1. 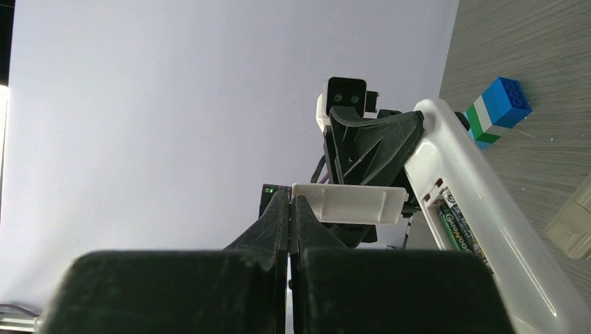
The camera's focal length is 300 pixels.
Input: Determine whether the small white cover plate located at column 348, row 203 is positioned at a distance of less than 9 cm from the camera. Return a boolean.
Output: False
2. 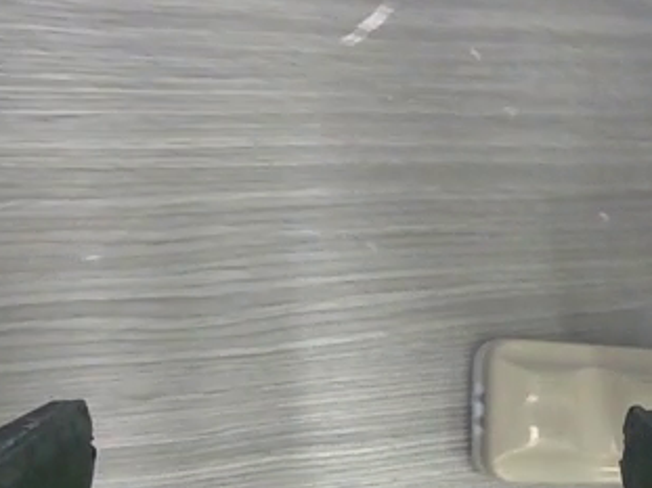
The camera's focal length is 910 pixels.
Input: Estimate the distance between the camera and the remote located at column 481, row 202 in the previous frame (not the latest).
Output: The depth is 13.4 cm.
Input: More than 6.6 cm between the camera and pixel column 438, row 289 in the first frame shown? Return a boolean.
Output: False
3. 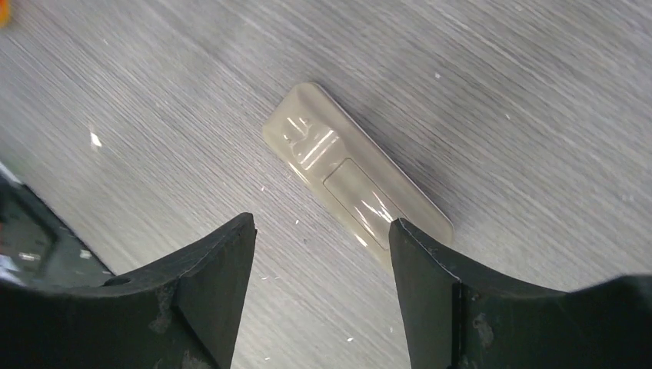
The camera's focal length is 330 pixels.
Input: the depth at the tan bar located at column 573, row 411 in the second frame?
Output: Somewhere near 30.1 cm.
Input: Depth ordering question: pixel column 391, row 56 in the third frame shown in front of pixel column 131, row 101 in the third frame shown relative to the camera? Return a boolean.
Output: True
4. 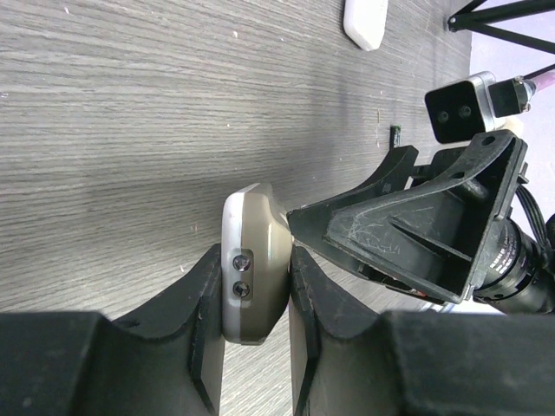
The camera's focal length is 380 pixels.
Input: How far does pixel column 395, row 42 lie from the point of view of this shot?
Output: It's roughly 39.7 cm from the lens.
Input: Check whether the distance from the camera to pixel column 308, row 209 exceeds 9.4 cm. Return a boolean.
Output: True
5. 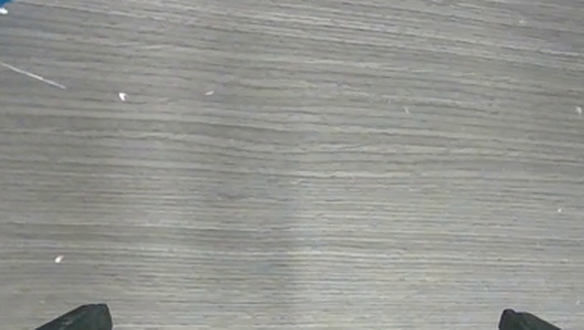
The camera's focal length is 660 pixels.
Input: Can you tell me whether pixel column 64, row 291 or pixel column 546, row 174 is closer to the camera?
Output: pixel column 64, row 291
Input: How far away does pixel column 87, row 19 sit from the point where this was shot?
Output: 28.4 cm, roughly.
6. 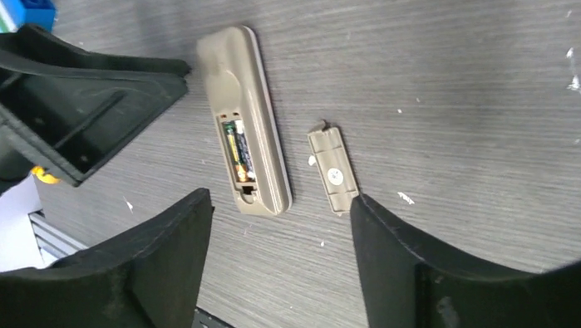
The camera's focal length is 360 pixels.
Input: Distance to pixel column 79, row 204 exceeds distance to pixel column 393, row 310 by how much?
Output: Pixel column 79, row 204 sits 42.9 cm further back.
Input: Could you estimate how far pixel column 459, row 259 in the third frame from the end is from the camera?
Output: 19.8 cm.
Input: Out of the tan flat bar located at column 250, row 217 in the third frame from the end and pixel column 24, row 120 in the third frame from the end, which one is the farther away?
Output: Pixel column 24, row 120 in the third frame from the end.
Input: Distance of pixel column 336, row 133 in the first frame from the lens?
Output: Roughly 26.0 cm from the viewpoint.
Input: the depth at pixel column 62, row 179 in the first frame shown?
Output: Roughly 68.0 cm.
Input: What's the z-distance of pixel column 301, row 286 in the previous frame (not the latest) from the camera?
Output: That's 29.7 cm.
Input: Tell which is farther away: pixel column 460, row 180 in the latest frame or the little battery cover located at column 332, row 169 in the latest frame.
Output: The little battery cover located at column 332, row 169 in the latest frame, it's more distant.
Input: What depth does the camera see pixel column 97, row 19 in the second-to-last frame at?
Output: 28.5 cm.
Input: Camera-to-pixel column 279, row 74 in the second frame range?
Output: Close to 31.5 cm.
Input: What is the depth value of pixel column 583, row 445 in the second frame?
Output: About 29.9 cm from the camera.
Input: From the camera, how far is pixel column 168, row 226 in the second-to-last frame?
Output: It's about 28.5 cm away.
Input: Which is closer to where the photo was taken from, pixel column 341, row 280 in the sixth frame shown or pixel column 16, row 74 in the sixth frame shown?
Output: Pixel column 16, row 74 in the sixth frame shown is nearer the lens.
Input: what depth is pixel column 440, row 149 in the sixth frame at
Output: That's 19.0 cm.
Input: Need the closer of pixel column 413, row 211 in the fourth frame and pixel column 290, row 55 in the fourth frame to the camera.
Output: Pixel column 413, row 211 in the fourth frame is closest.
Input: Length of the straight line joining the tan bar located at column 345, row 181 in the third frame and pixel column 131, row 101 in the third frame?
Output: I get 19.3 cm.
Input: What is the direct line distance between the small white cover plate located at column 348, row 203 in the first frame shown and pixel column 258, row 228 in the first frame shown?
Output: Estimated: 5.8 cm.
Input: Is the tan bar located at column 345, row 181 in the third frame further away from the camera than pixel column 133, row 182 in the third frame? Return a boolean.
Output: False
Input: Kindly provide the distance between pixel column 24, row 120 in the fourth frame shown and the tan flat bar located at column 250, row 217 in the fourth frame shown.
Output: That's roughly 9.6 cm.
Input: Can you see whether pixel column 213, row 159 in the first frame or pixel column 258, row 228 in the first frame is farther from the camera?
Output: Pixel column 213, row 159 in the first frame is deeper.
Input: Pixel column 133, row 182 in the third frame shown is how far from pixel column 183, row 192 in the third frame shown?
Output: Roughly 5.2 cm in a straight line.
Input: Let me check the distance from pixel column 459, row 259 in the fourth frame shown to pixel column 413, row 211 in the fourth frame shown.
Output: Best guess: 3.5 cm.
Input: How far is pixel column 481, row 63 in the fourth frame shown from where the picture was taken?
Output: Its depth is about 66.3 cm.
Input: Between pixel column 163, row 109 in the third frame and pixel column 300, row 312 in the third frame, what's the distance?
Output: About 18.7 cm.
